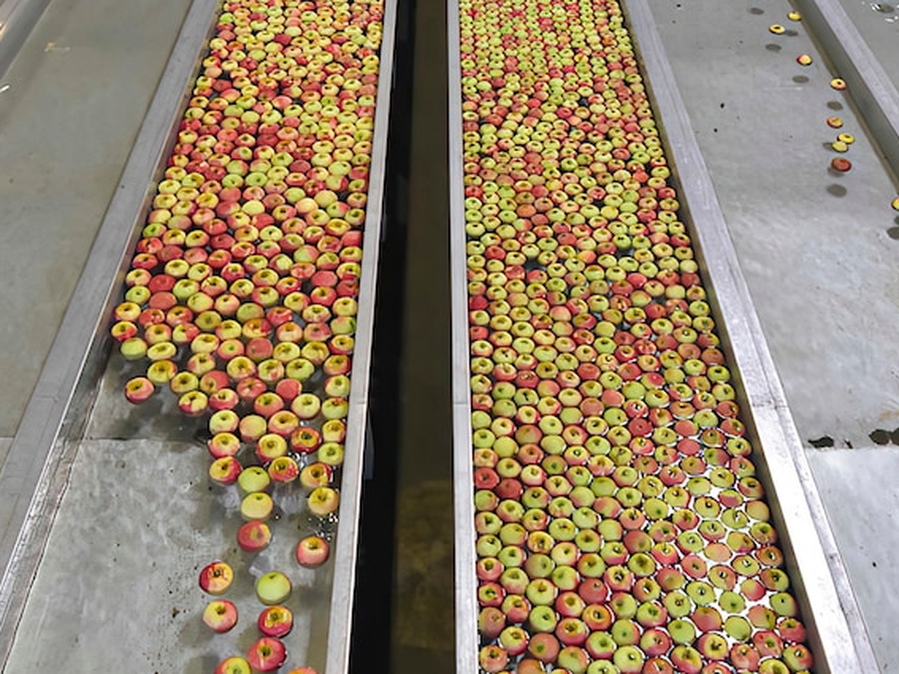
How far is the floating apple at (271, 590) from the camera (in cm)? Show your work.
Edge pixels: (255, 588), (291, 588)
Actual size ≈ 8.7 cm
Apparent size = 291 - 255 = 36 px
Focal length ≈ 950 px
Depth = focal length × actual size / apparent size = 950 × 8.7 / 36 = 229.6 cm
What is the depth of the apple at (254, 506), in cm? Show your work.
Edge pixels: (240, 507), (273, 507)
Actual size ≈ 8.5 cm
Apparent size = 273 - 240 = 33 px
Depth = focal length × actual size / apparent size = 950 × 8.5 / 33 = 244.7 cm
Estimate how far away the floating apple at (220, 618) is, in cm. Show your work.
Edge pixels: (202, 616), (238, 616)
Actual size ≈ 8.3 cm
Apparent size = 238 - 202 = 36 px
Depth = focal length × actual size / apparent size = 950 × 8.3 / 36 = 219.0 cm
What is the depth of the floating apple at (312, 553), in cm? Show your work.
Edge pixels: (295, 551), (329, 551)
Actual size ≈ 8.4 cm
Apparent size = 329 - 295 = 34 px
Depth = focal length × actual size / apparent size = 950 × 8.4 / 34 = 234.7 cm
